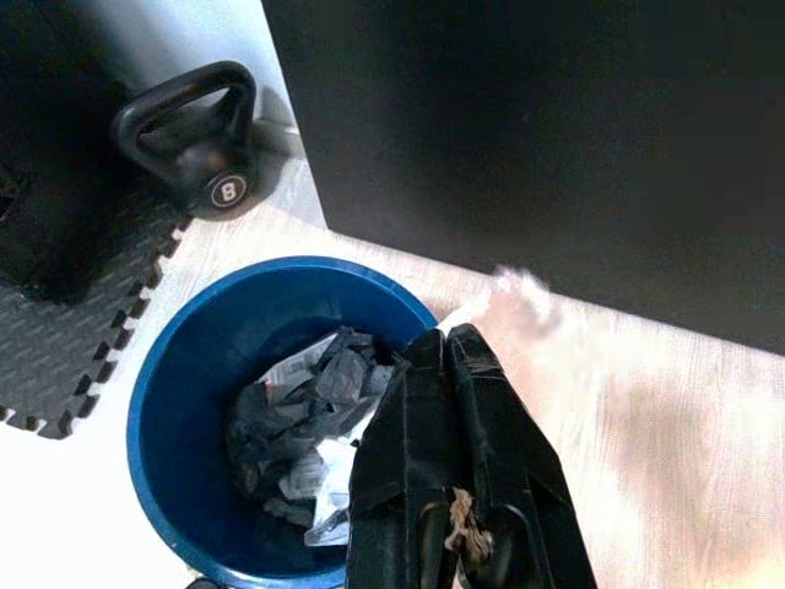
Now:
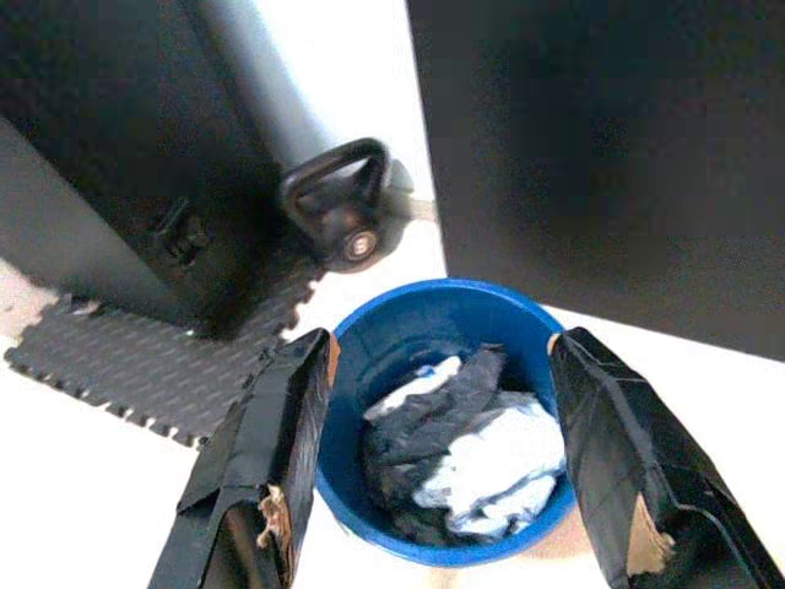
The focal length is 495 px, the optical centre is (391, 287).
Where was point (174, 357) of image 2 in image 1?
[7, 323]
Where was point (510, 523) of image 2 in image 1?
hidden
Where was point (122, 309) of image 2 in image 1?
out of view
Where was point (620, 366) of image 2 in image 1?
on the gripper
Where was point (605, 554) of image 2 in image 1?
on the gripper
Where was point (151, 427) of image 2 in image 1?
out of view
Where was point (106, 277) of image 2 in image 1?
out of view
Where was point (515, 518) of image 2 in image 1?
hidden
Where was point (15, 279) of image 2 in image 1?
out of view
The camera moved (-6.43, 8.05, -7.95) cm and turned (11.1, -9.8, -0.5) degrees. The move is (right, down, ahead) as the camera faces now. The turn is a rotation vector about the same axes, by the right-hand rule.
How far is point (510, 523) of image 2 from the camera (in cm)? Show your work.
Same point in image 1: hidden, so can't triangulate
Depth ~ 50.4 cm
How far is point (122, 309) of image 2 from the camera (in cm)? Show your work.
Same point in image 1: out of view, so can't triangulate
Depth ~ 101.5 cm
